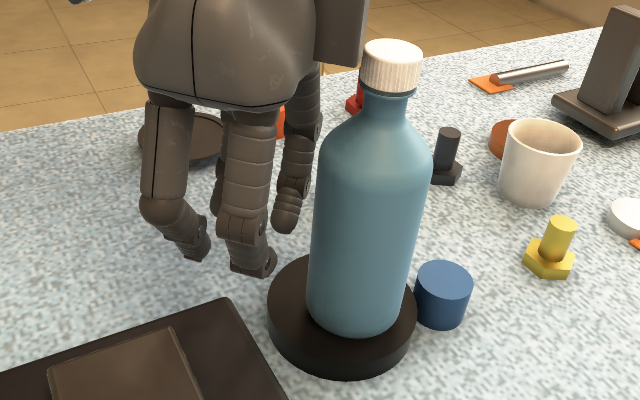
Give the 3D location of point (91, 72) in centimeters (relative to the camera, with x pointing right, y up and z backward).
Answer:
(-88.4, 49.3, -224.4)

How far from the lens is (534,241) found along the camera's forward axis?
16.36 inches

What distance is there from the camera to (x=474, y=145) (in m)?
0.536

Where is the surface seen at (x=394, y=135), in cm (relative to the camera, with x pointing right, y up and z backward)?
(3.3, 2.9, -26.1)

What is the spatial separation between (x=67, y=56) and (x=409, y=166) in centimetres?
239.8

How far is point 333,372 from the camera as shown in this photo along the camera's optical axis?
316 millimetres

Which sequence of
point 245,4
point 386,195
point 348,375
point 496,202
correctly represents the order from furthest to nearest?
1. point 496,202
2. point 348,375
3. point 386,195
4. point 245,4

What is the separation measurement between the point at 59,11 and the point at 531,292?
2.851 metres

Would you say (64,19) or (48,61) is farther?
(64,19)

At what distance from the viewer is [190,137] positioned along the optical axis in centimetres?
24.4

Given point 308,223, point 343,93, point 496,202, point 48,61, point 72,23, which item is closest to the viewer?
point 308,223

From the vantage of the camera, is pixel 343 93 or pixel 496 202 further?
pixel 343 93

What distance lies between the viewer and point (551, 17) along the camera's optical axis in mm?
3197

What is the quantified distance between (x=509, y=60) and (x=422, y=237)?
37.4 cm

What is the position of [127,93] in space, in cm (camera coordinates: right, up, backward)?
(-70.8, 39.2, -213.3)

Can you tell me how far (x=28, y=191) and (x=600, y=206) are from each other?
448mm

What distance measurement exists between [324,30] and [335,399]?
0.193 meters

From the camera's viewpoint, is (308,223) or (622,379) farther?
(308,223)

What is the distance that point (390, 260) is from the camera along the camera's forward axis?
0.288 meters

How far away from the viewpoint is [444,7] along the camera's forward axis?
3.190 m

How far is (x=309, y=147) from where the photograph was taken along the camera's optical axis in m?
0.317

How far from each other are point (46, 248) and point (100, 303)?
6.7 centimetres

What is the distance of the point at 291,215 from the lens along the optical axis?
0.321 m
